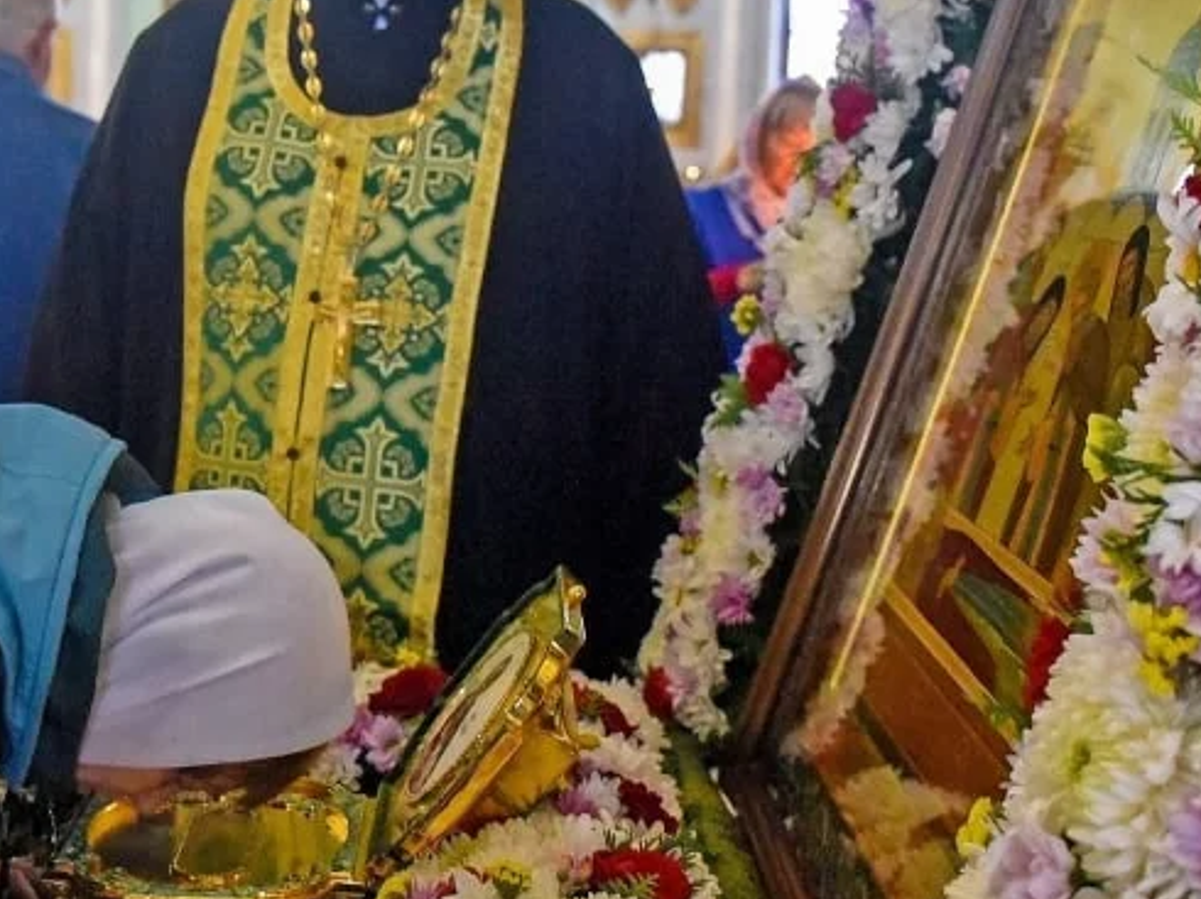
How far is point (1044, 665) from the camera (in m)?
1.408
